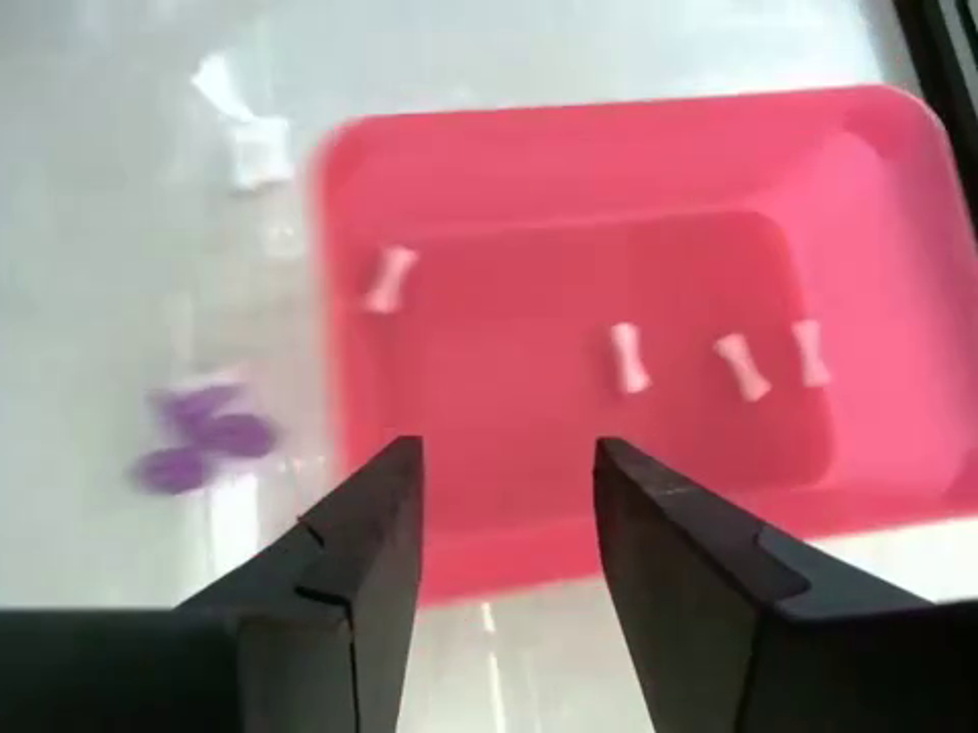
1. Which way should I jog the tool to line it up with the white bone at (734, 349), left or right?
right
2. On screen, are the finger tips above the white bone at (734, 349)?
no
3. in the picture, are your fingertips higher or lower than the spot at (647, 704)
higher
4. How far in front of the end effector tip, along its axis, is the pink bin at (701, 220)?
around 15.9 cm
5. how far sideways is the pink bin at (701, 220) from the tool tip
right: 8.0 cm
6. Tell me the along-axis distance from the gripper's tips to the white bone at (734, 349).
around 13.2 cm
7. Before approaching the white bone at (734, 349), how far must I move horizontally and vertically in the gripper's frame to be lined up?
right: 8.8 cm, down: 2.5 cm
